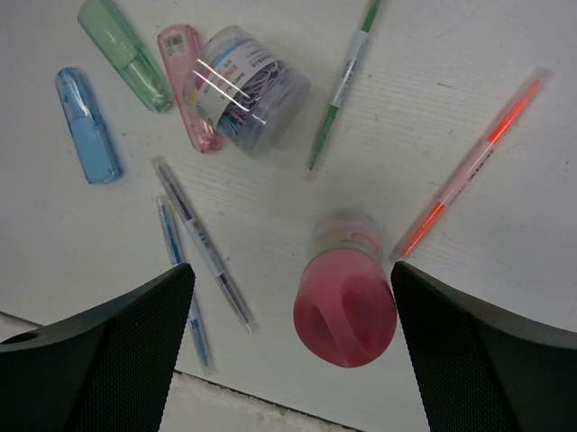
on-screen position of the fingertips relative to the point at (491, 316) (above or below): above
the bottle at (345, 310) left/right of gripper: right
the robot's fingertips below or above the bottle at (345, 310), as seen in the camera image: above
